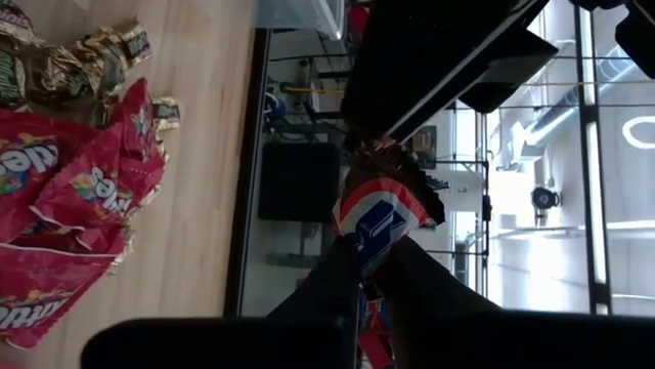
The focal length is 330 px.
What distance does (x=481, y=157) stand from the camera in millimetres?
3977

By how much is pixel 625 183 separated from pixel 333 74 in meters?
3.050

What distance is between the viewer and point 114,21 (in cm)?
25.8

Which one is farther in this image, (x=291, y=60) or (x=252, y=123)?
(x=291, y=60)

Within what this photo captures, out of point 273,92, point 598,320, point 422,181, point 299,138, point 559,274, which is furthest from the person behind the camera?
point 559,274

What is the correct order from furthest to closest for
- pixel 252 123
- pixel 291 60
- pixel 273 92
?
pixel 291 60
pixel 273 92
pixel 252 123

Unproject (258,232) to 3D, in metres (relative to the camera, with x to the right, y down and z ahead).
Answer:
(-0.562, 0.357, 2.601)

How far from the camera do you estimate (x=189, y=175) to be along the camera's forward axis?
36.0 centimetres

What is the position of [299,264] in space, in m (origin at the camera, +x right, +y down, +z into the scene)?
(-0.265, 0.671, 2.847)

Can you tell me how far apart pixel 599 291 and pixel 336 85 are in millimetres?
3328

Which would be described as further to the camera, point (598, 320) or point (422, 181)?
point (422, 181)

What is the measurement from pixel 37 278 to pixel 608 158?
163.83 inches

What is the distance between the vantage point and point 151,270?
0.310 meters

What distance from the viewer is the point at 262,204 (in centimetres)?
256.6

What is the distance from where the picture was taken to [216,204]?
41.6 cm

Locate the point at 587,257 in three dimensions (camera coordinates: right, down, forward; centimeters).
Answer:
(260.3, 72.0, 332.5)

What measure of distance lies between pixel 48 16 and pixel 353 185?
24.5cm

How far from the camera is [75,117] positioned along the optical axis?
0.225m

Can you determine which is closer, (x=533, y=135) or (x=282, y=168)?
(x=282, y=168)

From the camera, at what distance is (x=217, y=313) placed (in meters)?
0.429

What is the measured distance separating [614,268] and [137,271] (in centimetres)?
400.4

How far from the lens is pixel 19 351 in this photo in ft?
0.664

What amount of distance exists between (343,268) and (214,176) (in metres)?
0.364
